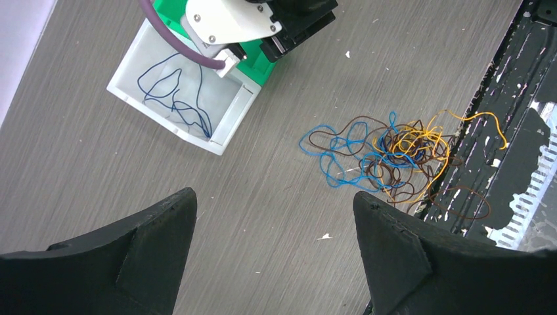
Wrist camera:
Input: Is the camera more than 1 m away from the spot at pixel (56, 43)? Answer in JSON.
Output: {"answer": false}
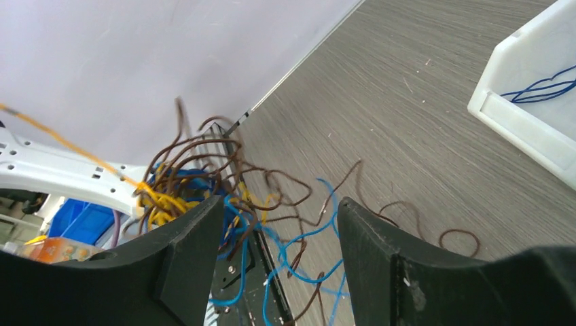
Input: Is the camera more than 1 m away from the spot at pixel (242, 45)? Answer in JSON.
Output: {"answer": false}
